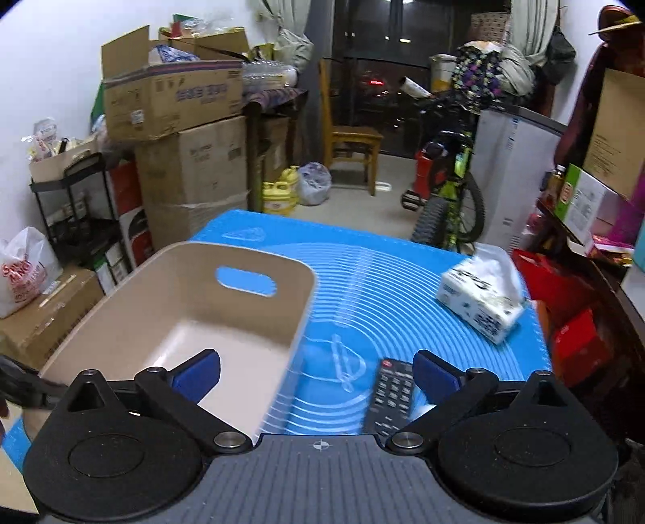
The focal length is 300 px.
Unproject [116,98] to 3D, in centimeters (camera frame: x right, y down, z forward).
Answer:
(-63.9, -57.5, 63.9)

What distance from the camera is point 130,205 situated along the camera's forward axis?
0.95 meters

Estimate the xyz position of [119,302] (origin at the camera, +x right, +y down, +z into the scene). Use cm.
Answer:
(-21.8, 2.0, 27.2)

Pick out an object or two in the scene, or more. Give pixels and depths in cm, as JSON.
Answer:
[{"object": "remote", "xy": [390, 397], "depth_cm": 30.3}, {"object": "mat", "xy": [363, 282], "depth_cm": 49.2}]

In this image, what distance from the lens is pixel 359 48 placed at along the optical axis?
2285mm

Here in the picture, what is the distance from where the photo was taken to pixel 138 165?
0.88 m

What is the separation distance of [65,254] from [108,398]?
46.85 inches

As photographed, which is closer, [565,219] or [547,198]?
[565,219]

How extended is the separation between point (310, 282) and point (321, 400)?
131 millimetres

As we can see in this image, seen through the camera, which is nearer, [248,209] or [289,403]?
[289,403]

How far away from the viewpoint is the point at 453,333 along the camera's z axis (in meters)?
0.41

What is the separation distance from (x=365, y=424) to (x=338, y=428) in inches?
1.27

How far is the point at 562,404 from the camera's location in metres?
0.06

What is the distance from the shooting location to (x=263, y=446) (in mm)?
56

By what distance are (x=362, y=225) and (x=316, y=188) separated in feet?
1.24

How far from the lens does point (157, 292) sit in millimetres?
332

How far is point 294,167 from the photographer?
1.73 m

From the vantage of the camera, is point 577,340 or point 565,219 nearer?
point 577,340
